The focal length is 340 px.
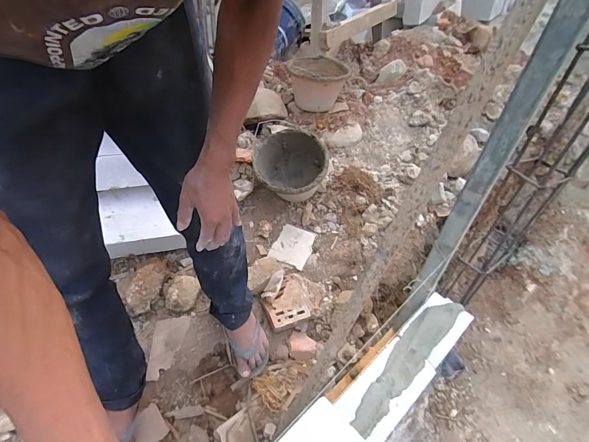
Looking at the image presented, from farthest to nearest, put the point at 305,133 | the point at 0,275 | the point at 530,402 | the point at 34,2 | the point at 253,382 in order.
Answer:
the point at 530,402, the point at 305,133, the point at 253,382, the point at 0,275, the point at 34,2

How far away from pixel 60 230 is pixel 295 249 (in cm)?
75.7

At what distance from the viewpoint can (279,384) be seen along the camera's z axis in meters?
0.911

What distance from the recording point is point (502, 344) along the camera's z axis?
1.750 metres

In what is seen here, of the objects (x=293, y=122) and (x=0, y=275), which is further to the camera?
(x=293, y=122)

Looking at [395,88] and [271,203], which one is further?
[395,88]

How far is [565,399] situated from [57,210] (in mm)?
2002

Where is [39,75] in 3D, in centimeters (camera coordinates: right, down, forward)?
(-31.9, -18.2, 39.5)

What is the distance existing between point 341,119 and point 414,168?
336mm

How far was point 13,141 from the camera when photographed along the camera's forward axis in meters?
0.405

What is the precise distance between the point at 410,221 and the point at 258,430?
26.75 inches

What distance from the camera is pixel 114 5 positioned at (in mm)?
222

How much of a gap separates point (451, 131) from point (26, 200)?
0.575 m

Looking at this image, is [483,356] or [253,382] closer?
[253,382]

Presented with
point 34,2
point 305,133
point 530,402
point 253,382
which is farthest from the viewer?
point 530,402

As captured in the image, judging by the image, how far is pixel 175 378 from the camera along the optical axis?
0.869 m

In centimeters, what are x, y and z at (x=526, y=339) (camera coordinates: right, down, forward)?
(110.1, 57.2, 177.6)

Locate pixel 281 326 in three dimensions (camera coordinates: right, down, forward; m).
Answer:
(-0.039, 0.293, 0.952)

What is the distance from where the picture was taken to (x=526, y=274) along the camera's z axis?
200.4 cm

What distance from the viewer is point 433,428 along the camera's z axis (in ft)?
4.776

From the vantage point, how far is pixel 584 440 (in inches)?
57.68

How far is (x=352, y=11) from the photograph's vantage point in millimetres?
2212

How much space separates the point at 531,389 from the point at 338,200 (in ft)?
4.128
